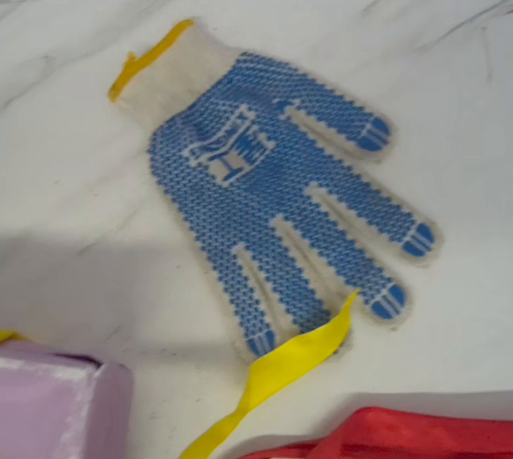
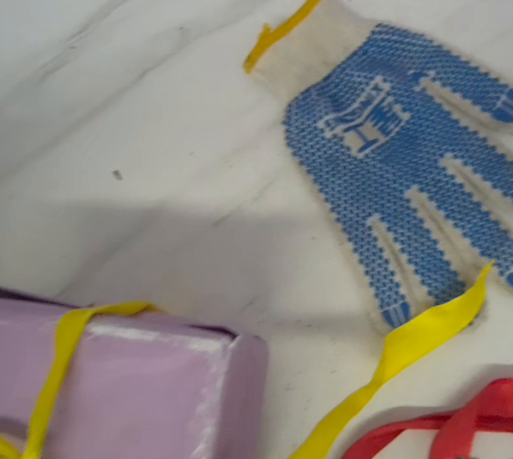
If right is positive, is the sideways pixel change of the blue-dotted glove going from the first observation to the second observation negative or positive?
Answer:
Positive
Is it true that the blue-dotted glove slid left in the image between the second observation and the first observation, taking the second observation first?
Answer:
Yes
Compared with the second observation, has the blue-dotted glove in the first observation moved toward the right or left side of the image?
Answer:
Left
